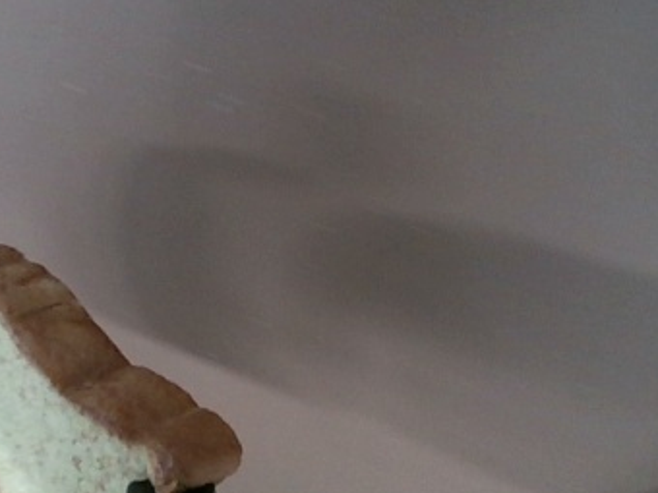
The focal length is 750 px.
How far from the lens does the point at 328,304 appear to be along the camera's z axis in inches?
13.04

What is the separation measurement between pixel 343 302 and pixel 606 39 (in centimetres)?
14.4

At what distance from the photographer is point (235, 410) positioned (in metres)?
0.384

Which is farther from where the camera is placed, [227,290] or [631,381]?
[227,290]

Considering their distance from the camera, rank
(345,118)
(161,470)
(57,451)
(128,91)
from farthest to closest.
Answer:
(128,91) → (345,118) → (57,451) → (161,470)

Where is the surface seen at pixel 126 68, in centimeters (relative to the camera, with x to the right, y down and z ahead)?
(-8.6, -7.6, 31.0)

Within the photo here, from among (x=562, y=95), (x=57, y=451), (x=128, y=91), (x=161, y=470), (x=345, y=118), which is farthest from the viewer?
(x=128, y=91)

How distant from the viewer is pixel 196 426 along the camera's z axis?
154 millimetres

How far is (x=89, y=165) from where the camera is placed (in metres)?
0.342

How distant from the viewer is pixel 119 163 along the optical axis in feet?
1.100

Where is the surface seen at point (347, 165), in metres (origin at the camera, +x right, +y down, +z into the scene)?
(0.006, -0.032, 0.296)

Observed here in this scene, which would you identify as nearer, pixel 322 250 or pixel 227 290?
pixel 322 250

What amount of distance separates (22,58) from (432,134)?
18.9cm

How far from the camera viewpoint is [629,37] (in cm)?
24.4

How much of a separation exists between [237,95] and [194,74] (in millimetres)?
20

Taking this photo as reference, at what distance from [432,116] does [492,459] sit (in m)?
0.157

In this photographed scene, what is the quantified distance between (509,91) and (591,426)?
0.462 ft

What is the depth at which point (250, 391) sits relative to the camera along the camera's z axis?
1.223 feet

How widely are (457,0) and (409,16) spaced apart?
0.055 feet

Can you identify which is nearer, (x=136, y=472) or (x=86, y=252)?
(x=136, y=472)

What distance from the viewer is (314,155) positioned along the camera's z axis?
0.300 meters

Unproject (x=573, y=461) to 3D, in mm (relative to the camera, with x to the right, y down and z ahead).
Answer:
(100, 89, 325)

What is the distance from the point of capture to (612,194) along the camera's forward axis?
268mm
